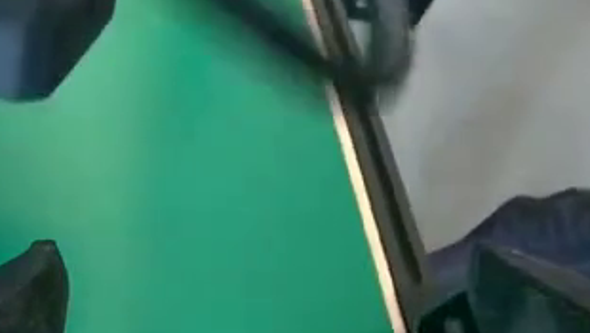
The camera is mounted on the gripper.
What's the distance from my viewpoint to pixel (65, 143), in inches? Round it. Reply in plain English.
The distance from the camera to pixel (65, 143) is 10 inches.
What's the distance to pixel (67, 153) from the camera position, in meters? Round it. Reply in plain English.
Along the camera's viewing axis, pixel (67, 153) is 0.24 meters out.
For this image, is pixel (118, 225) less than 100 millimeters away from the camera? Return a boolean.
False
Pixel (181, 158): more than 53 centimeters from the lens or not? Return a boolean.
False
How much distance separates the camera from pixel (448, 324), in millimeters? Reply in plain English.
The z-distance from the camera to pixel (448, 324) is 222 millimeters.
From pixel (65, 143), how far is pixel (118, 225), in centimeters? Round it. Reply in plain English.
The vector from pixel (65, 143) to pixel (118, 225) has a length of 4 centimeters.
